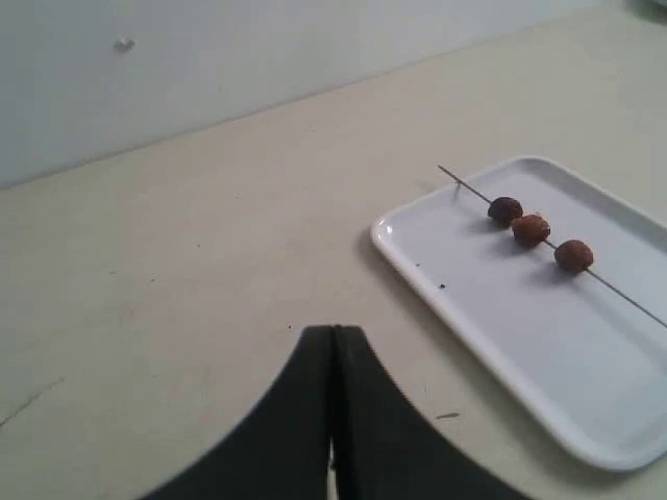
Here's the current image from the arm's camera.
**please estimate depth for the point at x=413, y=201**
18.6 in from the camera.

**Which of the point at x=266, y=418 and the point at x=43, y=230 is the camera farther from?**
The point at x=43, y=230 is the farther one.

**Is distance camera to the point at x=395, y=159 smaller than 40 in? Write 1 for yes and 0 for no.**
1

**What is the distance between the camera and the point at x=417, y=132?**
The point at x=417, y=132 sits about 23.2 in away.

**Depth reading at the point at x=500, y=444?**
11.9 in or so.

**Can you tell how far the point at x=630, y=450 is from the camera?**
Maybe 11.4 in.

**Please compute the straight-line distance between the point at x=266, y=418 and the point at x=43, y=230.**
Best guess: 21.7 in.

